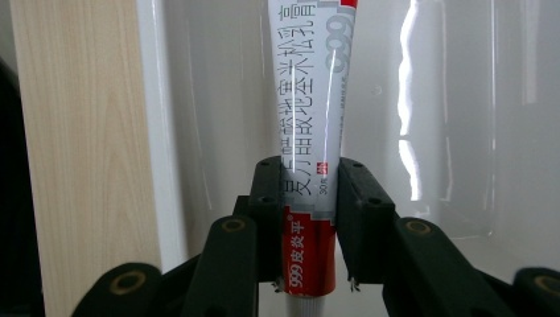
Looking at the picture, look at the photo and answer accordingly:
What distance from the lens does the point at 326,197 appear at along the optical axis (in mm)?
90

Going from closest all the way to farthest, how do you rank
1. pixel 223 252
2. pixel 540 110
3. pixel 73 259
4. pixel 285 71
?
pixel 223 252, pixel 285 71, pixel 540 110, pixel 73 259

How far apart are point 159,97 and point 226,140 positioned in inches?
2.30

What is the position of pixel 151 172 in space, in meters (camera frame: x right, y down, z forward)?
(-0.095, 0.010, 0.212)

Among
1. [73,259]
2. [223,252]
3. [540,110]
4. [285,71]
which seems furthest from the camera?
[73,259]

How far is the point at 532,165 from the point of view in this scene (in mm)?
195

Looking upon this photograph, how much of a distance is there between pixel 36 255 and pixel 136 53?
10.30 inches

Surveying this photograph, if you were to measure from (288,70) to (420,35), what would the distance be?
0.501 ft

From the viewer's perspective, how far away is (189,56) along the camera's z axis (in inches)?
8.03

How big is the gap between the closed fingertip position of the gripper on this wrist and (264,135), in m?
0.097

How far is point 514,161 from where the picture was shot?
0.196m

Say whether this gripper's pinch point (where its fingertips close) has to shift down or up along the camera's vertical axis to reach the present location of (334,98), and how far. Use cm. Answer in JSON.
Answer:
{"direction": "up", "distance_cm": 2.4}

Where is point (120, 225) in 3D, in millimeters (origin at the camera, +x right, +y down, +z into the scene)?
(-120, 51, 216)

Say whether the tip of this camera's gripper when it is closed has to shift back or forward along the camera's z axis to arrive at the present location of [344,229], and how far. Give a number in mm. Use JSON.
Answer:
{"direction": "back", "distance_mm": 26}

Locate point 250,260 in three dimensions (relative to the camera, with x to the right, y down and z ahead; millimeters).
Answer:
(-6, 21, 58)

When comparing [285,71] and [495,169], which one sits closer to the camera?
[285,71]

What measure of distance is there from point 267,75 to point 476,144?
5.98 inches

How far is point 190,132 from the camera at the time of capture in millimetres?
208

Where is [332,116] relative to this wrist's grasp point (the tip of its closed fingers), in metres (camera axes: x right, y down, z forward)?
(0.007, -0.019, -0.026)

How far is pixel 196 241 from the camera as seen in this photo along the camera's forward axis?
0.214 meters

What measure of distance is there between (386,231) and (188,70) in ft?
0.592

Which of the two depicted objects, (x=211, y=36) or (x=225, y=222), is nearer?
(x=225, y=222)

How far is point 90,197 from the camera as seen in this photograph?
0.708 feet

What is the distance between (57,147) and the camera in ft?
0.702

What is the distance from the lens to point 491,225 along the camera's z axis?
0.200 metres

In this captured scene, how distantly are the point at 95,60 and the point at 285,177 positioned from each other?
0.639 feet

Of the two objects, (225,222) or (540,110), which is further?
(540,110)
